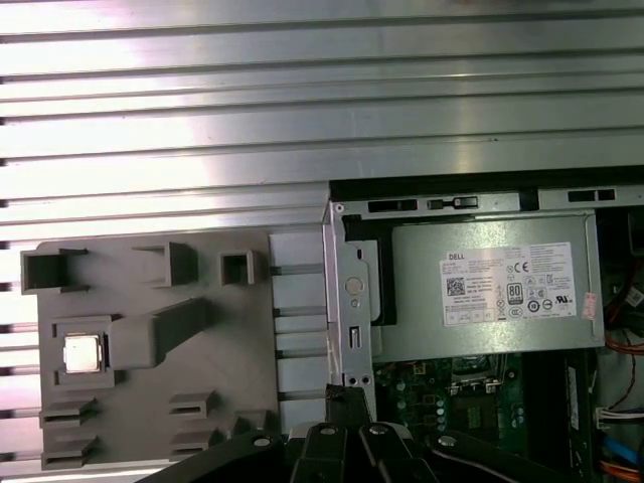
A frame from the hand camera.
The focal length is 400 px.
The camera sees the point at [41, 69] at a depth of 384mm.
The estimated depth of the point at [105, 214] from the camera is 381mm.
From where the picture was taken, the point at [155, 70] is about 387mm away.
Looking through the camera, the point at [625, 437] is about 357mm away.
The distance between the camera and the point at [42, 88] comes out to 384mm.
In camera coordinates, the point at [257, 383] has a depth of 373mm.
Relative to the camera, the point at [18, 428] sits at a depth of 372mm.
